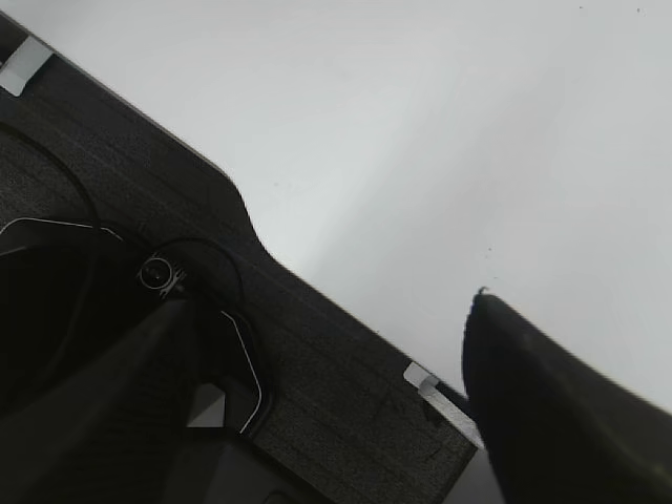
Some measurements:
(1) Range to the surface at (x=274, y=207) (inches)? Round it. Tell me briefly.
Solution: Estimated at 11 inches.
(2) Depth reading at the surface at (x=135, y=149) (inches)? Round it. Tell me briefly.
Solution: Roughly 41 inches from the viewpoint.
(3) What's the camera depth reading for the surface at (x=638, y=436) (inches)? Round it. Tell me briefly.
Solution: Maybe 3 inches.
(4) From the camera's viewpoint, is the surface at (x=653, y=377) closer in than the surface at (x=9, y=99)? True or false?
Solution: True
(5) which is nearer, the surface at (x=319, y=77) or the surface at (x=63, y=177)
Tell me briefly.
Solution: Closer: the surface at (x=319, y=77)
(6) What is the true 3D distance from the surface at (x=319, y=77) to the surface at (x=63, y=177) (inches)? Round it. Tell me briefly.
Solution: About 36 inches, straight-line.
